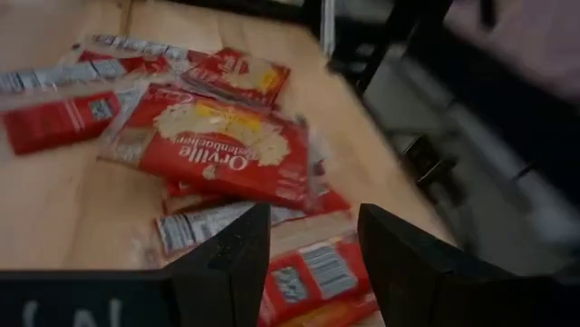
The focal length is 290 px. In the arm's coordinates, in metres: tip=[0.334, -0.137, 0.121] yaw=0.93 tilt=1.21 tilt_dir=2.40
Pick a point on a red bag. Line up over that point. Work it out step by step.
Red bag: at (196, 140)
Going straight down, the gripper lands: below the picture
Offset right in the picture ≈ -0.075 m
Offset up in the picture ≈ 0.140 m
Picture right, in the arm's axes = (cos(yaw), sin(yaw)) = (cos(0.93), sin(0.93)) = (0.598, 0.802)
Picture up, in the arm's axes = (-sin(yaw), cos(yaw)) = (-0.802, 0.598)
Move = offset right × picture right + offset up × picture up = -0.075 × (0.598, 0.802) + 0.140 × (-0.802, 0.598) = (-0.157, 0.024) m
New position = tip + move = (0.334, -0.137) + (-0.157, 0.024) = (0.177, -0.113) m
Length of the move = √((-0.157)² + 0.024²) = 0.159 m
Lined up before the move (within 0.02 m)? 0.159 ≥ 0.02, so no
